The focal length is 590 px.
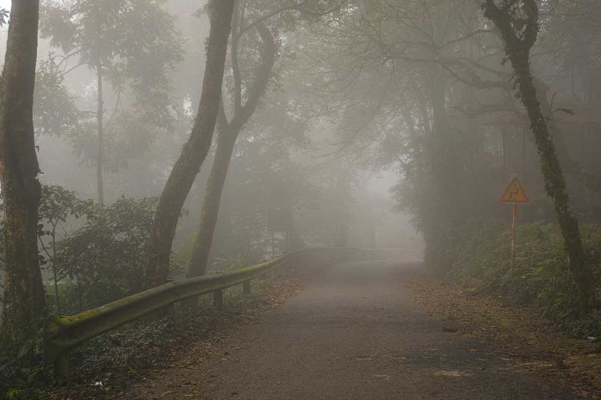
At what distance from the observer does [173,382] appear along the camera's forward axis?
20.0ft

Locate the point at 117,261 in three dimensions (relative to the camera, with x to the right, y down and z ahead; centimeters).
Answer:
(-394, 132, 1263)

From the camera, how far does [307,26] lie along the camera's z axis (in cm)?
1892

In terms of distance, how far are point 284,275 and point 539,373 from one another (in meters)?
16.2

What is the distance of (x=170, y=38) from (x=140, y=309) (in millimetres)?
21546

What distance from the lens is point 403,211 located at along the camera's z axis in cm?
3793

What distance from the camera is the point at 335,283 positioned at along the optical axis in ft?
63.7

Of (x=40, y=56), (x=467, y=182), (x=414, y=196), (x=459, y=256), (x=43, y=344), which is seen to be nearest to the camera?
(x=43, y=344)

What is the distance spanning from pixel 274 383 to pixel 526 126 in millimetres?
19367

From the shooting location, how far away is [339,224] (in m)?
48.1

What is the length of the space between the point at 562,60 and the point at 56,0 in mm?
26513

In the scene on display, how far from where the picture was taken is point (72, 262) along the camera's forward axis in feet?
40.5

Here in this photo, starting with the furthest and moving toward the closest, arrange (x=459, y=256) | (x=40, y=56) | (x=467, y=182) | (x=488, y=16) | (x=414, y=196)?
(x=40, y=56), (x=414, y=196), (x=467, y=182), (x=459, y=256), (x=488, y=16)

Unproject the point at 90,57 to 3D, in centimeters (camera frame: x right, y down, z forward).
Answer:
(-931, -635, 2604)

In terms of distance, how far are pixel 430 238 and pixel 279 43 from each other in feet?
47.1

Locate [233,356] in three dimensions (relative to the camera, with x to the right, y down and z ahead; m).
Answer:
(-0.84, 1.97, 7.34)

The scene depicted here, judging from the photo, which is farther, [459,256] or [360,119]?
[360,119]

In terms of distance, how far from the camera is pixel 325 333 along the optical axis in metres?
8.81

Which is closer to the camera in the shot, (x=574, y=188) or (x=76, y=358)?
(x=76, y=358)

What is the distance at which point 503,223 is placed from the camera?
2127cm

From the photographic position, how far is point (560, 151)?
19.9 m

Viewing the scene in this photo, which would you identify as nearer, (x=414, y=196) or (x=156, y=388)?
(x=156, y=388)

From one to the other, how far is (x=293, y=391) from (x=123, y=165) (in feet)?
80.8
